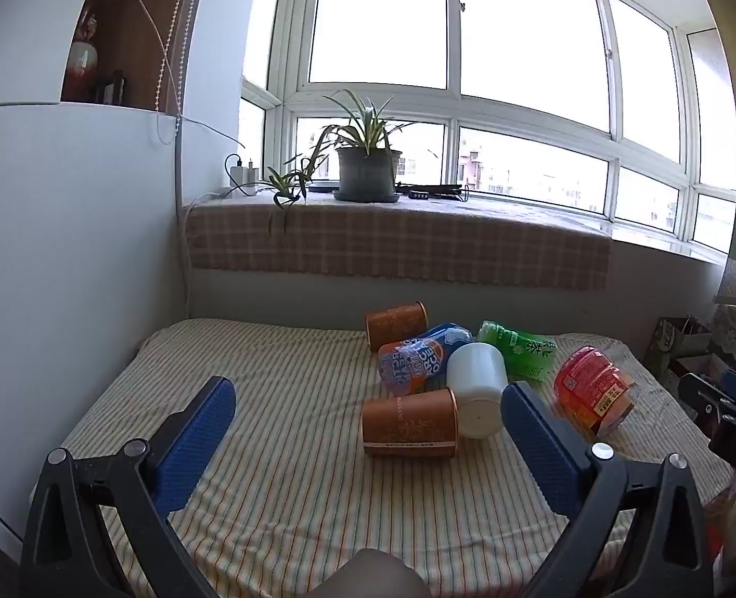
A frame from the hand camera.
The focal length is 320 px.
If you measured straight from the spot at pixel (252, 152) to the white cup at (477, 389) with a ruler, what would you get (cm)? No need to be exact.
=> Somewhere around 112 cm.
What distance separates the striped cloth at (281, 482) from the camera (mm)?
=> Roughly 248 mm from the viewpoint.
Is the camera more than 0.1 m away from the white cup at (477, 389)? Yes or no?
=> yes
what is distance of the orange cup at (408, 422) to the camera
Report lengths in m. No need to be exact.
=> I'd say 0.26 m.
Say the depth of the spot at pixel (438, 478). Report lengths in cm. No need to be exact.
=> 26 cm, roughly.
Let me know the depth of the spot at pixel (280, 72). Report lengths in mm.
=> 1030 mm or so.
